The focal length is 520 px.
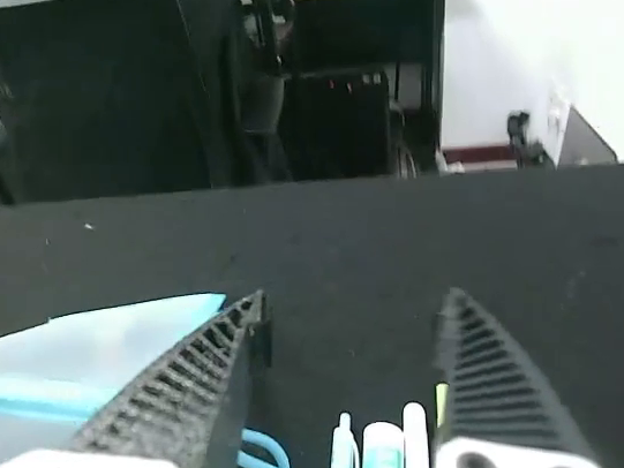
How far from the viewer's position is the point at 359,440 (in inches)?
10.68

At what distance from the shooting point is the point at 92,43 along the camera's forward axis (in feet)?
2.190

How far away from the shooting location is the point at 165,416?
88 millimetres

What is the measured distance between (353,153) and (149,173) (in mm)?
975

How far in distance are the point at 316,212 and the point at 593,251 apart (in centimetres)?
21.2

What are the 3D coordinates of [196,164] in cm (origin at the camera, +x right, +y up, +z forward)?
(-17.6, 10.7, 80.2)

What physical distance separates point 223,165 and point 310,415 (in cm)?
61.8

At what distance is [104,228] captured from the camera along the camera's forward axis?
46.7cm

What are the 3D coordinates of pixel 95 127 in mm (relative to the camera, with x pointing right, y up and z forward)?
(-313, 155, 765)

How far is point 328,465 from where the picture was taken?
265mm

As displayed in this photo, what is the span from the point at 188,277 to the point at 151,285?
0.090 ft

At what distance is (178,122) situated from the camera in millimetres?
755

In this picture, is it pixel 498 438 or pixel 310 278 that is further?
pixel 310 278

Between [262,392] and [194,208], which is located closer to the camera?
[262,392]

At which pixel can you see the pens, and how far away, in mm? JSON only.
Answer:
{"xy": [341, 463], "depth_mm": 248}

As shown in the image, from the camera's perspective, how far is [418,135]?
1.737 meters

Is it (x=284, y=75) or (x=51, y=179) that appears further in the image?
(x=284, y=75)

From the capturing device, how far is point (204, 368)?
0.329 feet
